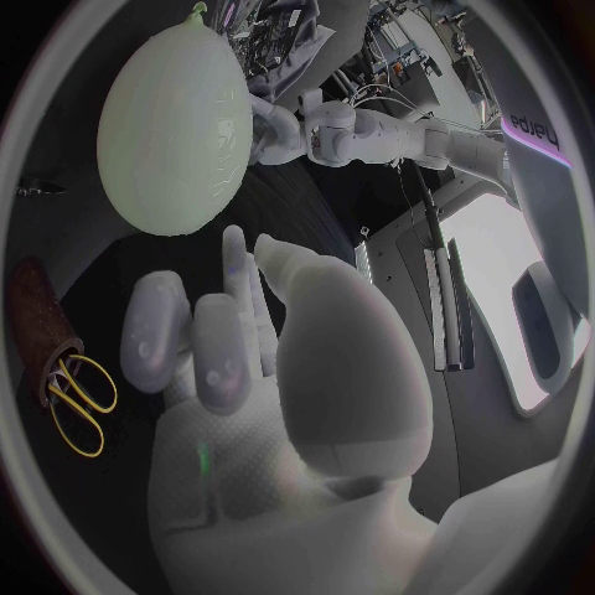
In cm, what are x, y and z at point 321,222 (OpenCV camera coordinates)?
(38.1, -77.4, 207.1)

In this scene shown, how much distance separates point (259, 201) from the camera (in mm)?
1151

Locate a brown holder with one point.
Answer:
[35, 325]

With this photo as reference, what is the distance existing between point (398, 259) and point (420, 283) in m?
0.52

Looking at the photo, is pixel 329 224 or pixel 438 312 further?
pixel 329 224

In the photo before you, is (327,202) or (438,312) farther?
(327,202)

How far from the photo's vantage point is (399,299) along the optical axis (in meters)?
1.68

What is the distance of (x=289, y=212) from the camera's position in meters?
1.46

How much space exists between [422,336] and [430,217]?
3.751 ft

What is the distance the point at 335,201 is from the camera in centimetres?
265.8

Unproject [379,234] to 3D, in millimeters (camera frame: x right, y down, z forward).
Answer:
(1519, -859, 2588)

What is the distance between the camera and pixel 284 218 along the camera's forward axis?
1.35 m

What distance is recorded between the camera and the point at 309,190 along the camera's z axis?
2.15 m

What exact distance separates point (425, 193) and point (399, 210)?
2.38 m

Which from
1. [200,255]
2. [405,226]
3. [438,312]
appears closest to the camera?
[438,312]

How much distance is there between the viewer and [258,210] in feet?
3.62

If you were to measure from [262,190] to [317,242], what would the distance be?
0.76 metres

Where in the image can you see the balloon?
(167, 118)

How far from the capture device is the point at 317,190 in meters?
2.54
